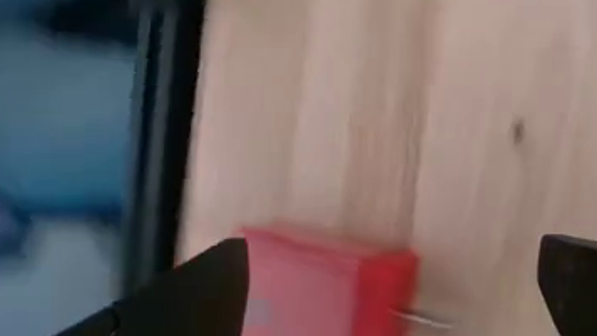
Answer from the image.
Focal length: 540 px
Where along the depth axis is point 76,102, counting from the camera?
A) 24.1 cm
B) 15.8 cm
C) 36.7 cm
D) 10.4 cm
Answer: A
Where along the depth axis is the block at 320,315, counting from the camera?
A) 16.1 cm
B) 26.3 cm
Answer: A
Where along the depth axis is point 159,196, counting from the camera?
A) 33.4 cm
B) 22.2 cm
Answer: B
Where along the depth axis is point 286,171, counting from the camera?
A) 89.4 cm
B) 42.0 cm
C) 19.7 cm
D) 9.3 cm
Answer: C
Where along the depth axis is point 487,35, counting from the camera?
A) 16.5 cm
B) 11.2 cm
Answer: A
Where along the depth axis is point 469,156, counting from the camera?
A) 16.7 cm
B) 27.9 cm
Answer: A
